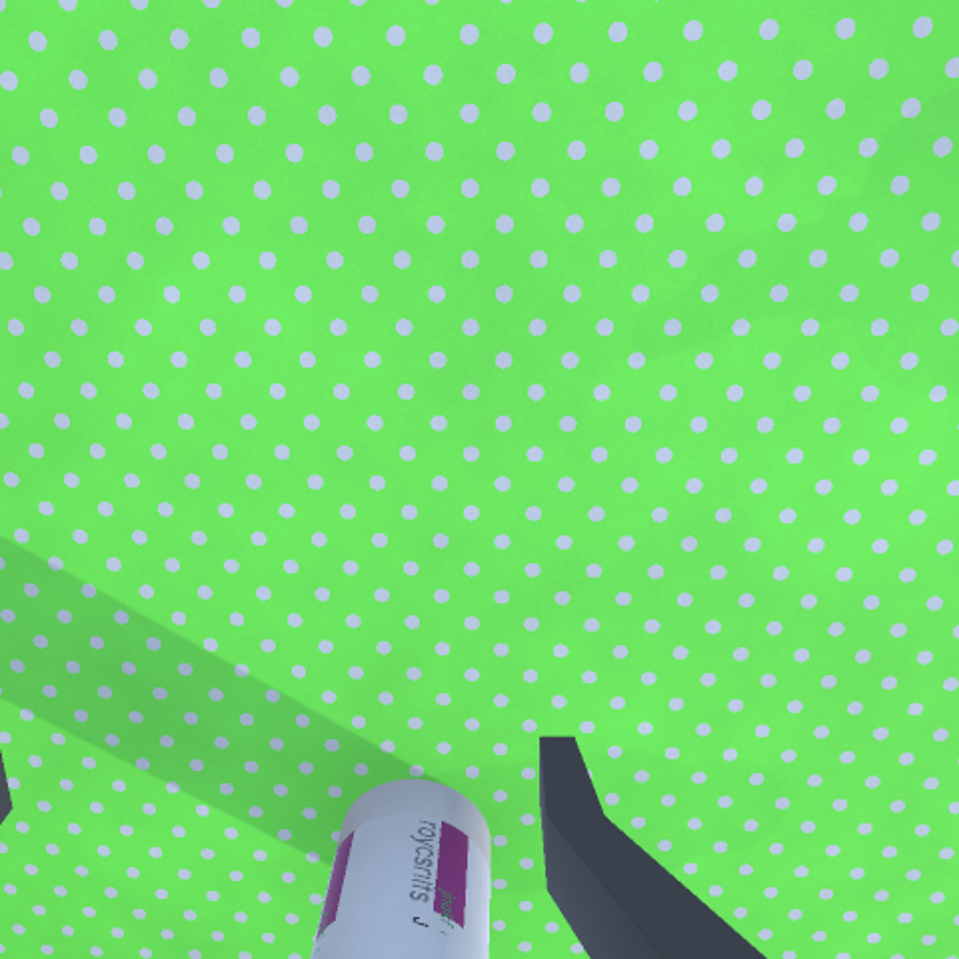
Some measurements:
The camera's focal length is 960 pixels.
What's the left-right separation from the fingertips to the spot at pixel <772, 478>? 9.9 centimetres right, more or less.
What's the left-right separation from the fingertips to the spot at pixel <90, 56>? 6.1 centimetres left, more or less.
How far away along the pointing direction is the spot at pixel <772, 478> from the gripper fingertips? 12.5 centimetres.
Do the fingers need to come up or go down in the wrist cam's view to aim at the spot at pixel <90, 56>? Needs to go up.
